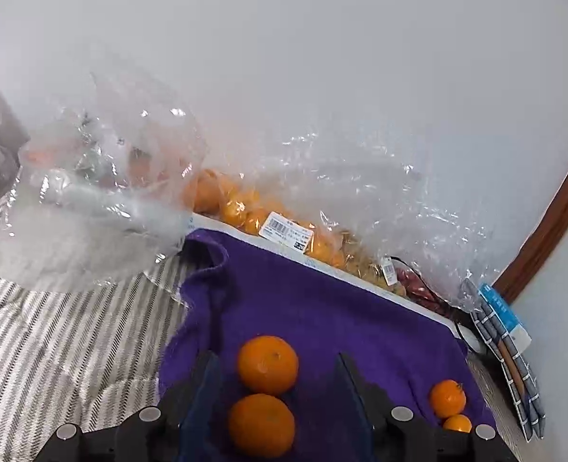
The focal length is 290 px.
Prompt: How far do you reckon the spot at column 261, row 83 is from the spot at column 480, row 118 in centimetres?
Response: Estimated: 37.9 cm.

Prompt: quick check: the purple towel at column 328, row 315 or the spot at column 202, row 112 closer to cam?
Response: That's the purple towel at column 328, row 315.

Prompt: Which is nearest the camera out of the spot at column 480, row 118 and the spot at column 371, row 311?
Response: The nearer one is the spot at column 371, row 311.

Prompt: does the spot at column 444, row 270 sit further than 19 cm away from the lens
Response: yes

Prompt: Estimate depth: the spot at column 249, row 174. (Unit: centimetres)
Response: Its depth is about 37.4 cm.

Prompt: How much more distant from the viewpoint is the spot at column 405, row 246 than the spot at column 261, row 83 in centimetres?
Response: The spot at column 405, row 246 sits 6.1 cm further back.

Prompt: Any idea how far the purple towel at column 328, row 315 is from the spot at column 202, row 112 in centimetres?
Response: Close to 29.9 cm.

